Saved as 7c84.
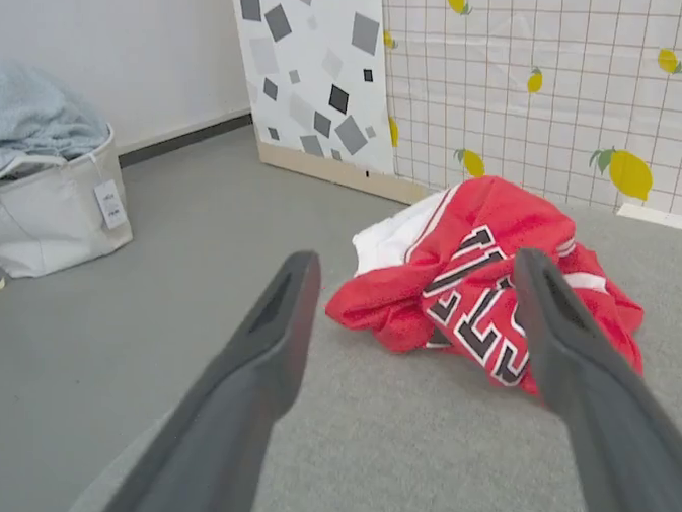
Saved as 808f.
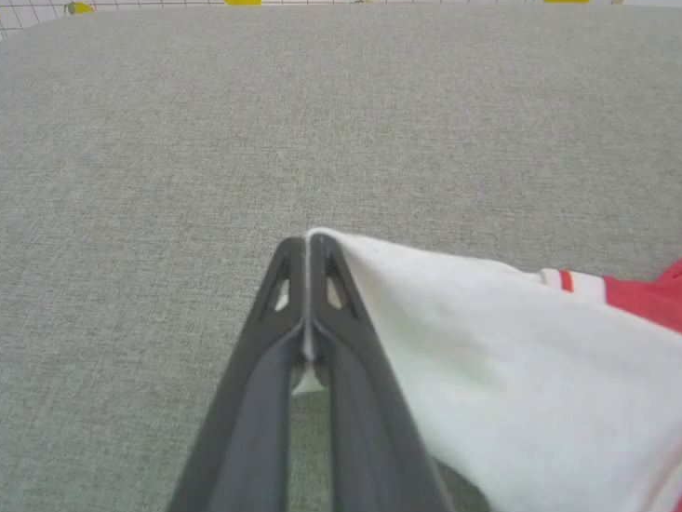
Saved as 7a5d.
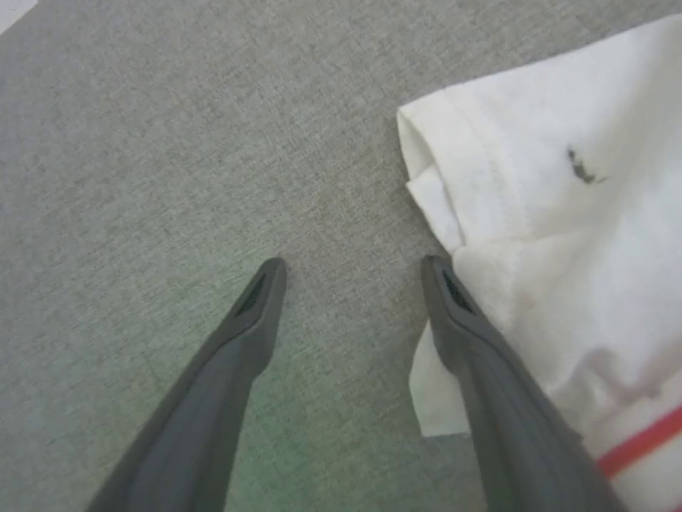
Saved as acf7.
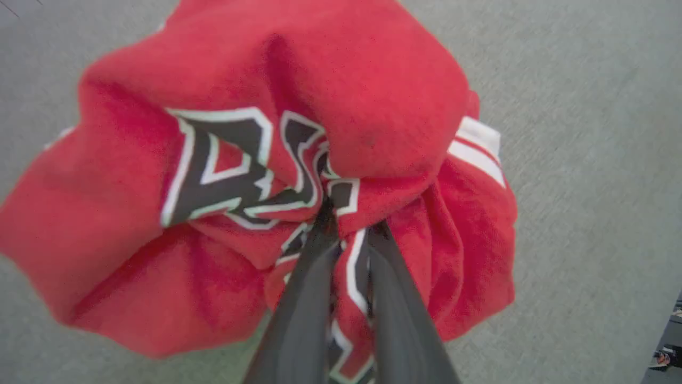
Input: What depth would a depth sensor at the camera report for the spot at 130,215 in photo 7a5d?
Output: The range from the camera to the spot at 130,215 in photo 7a5d is 0.117 m.
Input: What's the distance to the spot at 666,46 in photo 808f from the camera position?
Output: The spot at 666,46 in photo 808f lies at roughly 0.311 m from the camera.
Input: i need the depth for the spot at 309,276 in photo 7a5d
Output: The spot at 309,276 in photo 7a5d appears at a camera distance of 0.107 m.
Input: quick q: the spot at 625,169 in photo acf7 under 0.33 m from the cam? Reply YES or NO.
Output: YES
